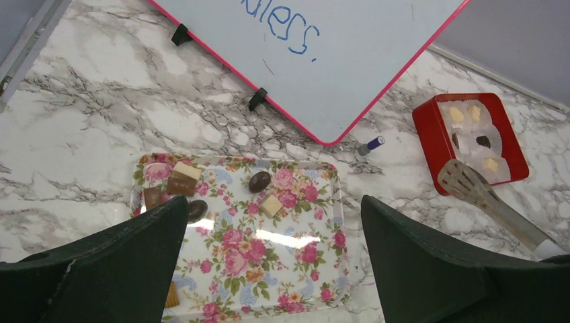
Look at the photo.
- How much extra distance from the camera does the red box @ (430, 128) have compared with the point at (348, 276)? No need to be exact. Reply in plain English.
- It's 0.12 m deeper.
- Which has the lower depth value, the point at (99, 84) or the point at (449, 158)? Reply in plain English.
- I'd say the point at (99, 84).
- From the camera, how far is the pink floral tray @ (295, 268)? No need to be exact. Reply in plain English.
- 0.41 m or so.
- From this vantage point, how far off is the point at (534, 116)? No need to be exact. Reply in plain English.
- Estimated at 0.71 m.
- Of the point at (193, 18) and the point at (125, 224), which sits deeper in the scene? Reply in plain English.
- The point at (193, 18) is more distant.
